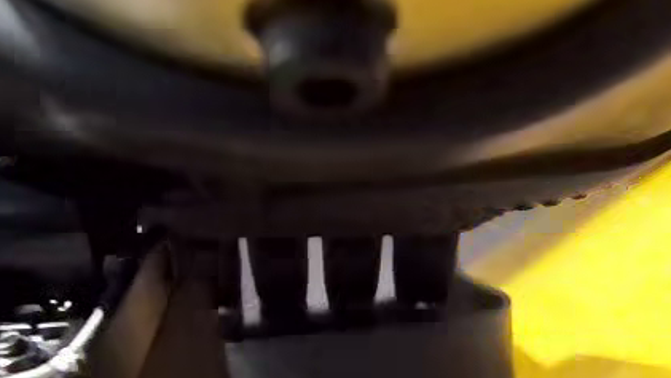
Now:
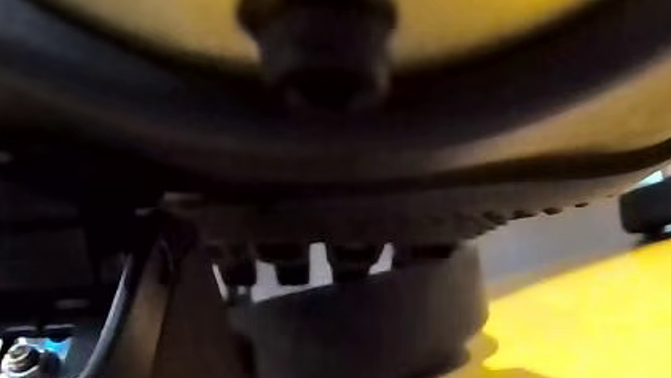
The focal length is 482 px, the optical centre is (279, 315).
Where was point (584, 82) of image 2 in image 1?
on the gripper
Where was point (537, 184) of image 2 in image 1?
on the gripper
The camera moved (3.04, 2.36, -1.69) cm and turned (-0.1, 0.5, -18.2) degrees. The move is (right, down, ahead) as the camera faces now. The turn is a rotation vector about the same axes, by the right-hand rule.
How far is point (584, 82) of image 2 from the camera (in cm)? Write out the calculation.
Same point in image 1: it moves with the camera, so can't triangulate
Estimated depth ≈ 5.1 cm
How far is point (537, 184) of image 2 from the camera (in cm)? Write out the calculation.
Same point in image 1: it moves with the camera, so can't triangulate
Estimated depth ≈ 6.6 cm
